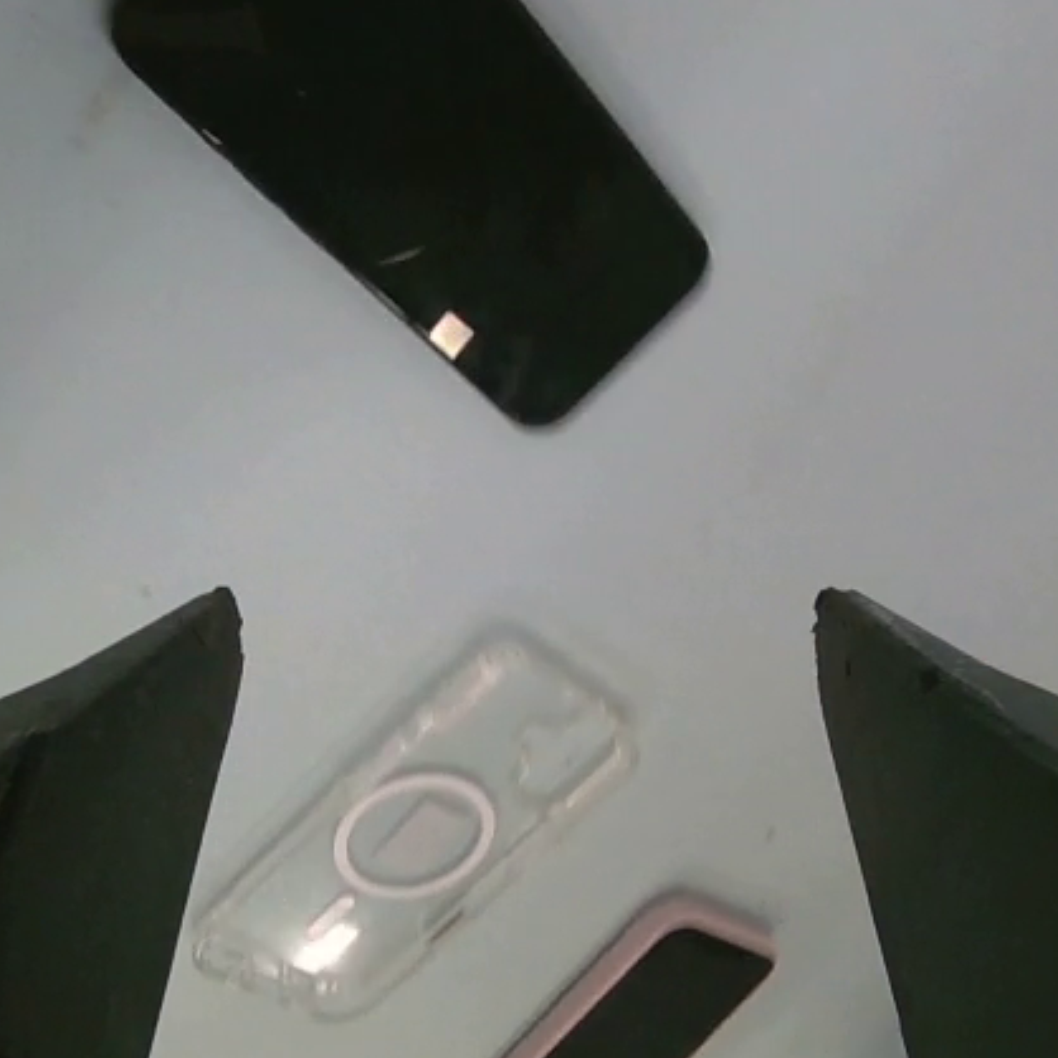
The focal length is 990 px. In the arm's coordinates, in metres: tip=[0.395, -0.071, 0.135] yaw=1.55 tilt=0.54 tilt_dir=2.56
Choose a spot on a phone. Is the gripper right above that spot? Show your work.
Phone: at (327, 26)
Going straight down, the gripper lands at: (382, 376)
Error right in the image ≈ -0.008 m
Error up in the image ≈ 0.083 m
Image right, in the arm's axes = (cos(yaw), sin(yaw)) = (cos(1.55), sin(1.55)) = (0.021, 1.000)
Image up, in the arm's axes = (-sin(yaw), cos(yaw)) = (-1.000, 0.021)
Move = error right · image right + error up · image up = -0.008 · (0.021, 1.000) + 0.083 · (-1.000, 0.021) = (-0.083, -0.006) m
Target = tip + move = (0.395, -0.071) + (-0.083, -0.006) = (0.312, -0.077) m
Length of the move = √((-0.083)² + (-0.006)²) = 0.083 m
Lined up (within 0.02 m)? 0.083 ≥ 0.02, so no
